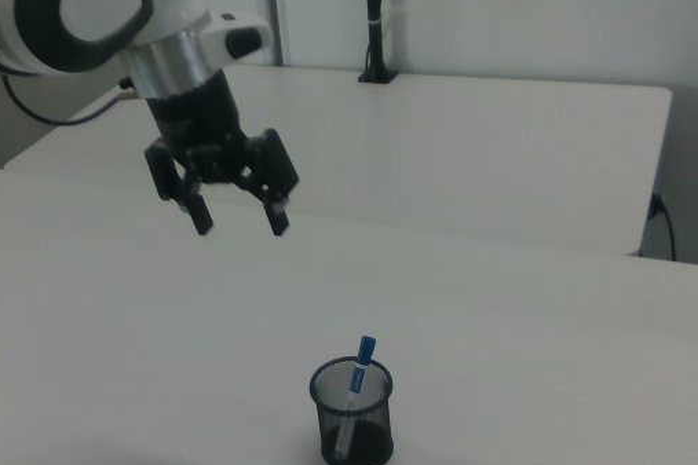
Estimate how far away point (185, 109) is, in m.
0.724
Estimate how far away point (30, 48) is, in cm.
61.4
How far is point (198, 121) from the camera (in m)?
0.731
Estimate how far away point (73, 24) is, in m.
0.610
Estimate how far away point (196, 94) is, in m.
0.725
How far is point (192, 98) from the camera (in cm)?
72.0
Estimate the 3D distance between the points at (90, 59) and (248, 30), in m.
0.149
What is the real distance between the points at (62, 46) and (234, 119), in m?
0.187
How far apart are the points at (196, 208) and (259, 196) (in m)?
0.089
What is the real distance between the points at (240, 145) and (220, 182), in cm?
5.0
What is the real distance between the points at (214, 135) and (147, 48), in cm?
9.7
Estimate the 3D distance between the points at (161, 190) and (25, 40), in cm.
25.4
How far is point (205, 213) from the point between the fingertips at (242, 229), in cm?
4.6
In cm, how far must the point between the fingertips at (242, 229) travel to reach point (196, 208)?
5.2
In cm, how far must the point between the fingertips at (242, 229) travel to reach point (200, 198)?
5.4
